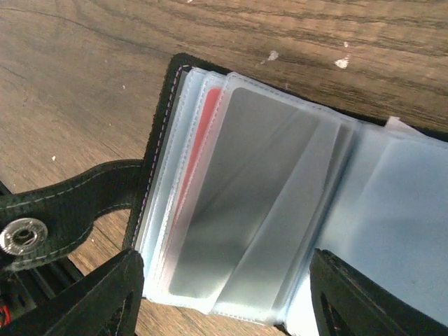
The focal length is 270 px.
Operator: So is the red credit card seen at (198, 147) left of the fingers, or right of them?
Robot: left
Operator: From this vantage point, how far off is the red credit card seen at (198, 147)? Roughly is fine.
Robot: 9 centimetres
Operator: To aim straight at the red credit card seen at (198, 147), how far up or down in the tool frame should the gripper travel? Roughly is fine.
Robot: 4 centimetres up
